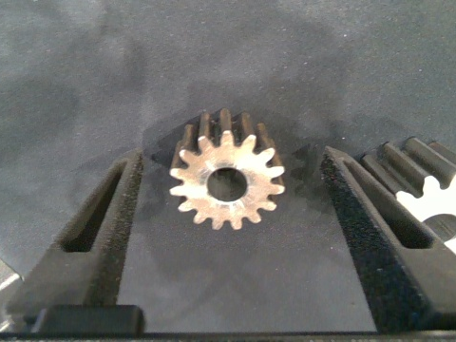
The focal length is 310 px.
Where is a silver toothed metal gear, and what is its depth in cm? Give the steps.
Pixel: (217, 146)
Opposite edges: (171, 169), (283, 169)
Apparent size = 283 - 171 = 112 px
Real size ≈ 3.9 cm
Distance from the camera = focal length × real size / apparent size = 310 × 3.9 / 112 = 10.8 cm
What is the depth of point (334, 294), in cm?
17.5
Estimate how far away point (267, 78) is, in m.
0.117
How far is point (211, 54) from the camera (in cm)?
11.4
